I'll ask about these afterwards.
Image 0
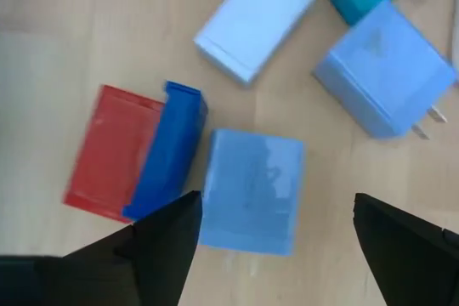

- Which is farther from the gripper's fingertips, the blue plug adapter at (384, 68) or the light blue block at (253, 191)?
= blue plug adapter
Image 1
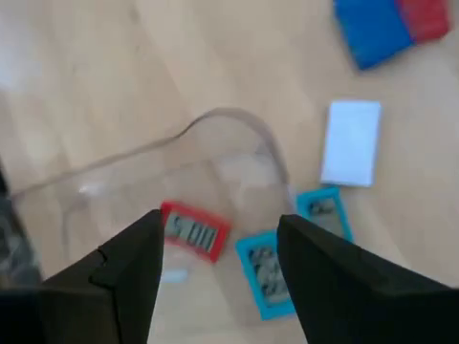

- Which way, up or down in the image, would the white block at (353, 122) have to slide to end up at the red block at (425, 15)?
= up
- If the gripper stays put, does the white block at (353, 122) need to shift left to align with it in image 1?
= Yes
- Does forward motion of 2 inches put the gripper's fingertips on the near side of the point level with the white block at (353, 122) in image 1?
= Yes
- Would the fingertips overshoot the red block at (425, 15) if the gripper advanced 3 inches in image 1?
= No
